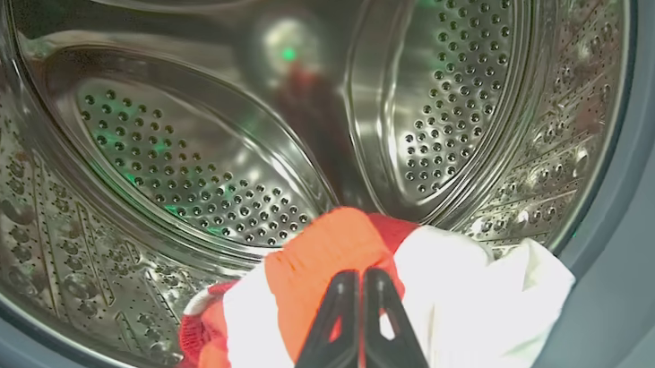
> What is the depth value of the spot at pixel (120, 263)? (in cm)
Maybe 43.2 cm.
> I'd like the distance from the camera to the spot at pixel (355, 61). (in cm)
About 43.2 cm from the camera.
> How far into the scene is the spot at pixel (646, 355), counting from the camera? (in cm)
Maybe 12.3 cm.
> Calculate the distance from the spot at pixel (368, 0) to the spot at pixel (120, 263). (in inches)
roughly 13.2 in
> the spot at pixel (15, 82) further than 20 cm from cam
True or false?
true
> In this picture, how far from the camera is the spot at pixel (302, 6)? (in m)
Around 0.417 m.
